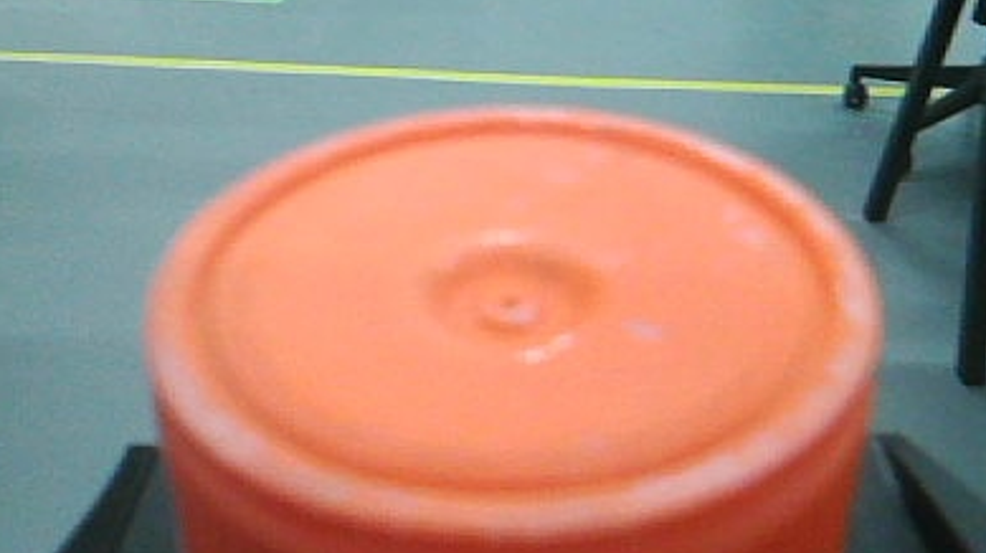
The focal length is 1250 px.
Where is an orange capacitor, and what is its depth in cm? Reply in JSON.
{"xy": [513, 376], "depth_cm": 7.5}
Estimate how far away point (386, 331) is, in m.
0.078
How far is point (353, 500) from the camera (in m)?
0.068
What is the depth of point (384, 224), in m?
0.086
